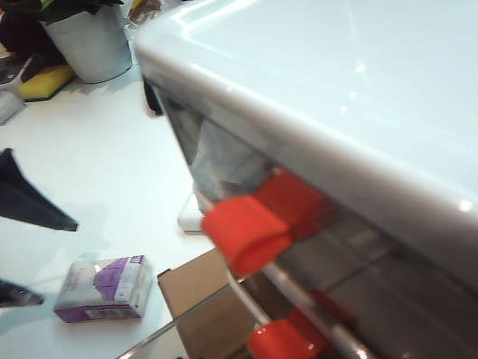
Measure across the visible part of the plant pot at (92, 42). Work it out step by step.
Physical size ~ 12.7 cm
Opposite edges: (64, 56), (125, 36)
Size in the image = sqrt((125 - 64)**2 + (56 - 36)**2) = 64 px
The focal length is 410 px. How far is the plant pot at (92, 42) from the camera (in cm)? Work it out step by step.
Distance = focal length * physical size / size in the image = 410 * 12.7 / 64 = 81.4 cm
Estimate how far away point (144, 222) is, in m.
0.464
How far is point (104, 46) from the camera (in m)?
0.802
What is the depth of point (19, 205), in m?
0.347
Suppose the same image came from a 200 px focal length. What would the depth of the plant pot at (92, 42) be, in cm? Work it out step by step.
Distance = focal length * physical size / size in the image = 200 * 12.7 / 64 = 39.7 cm
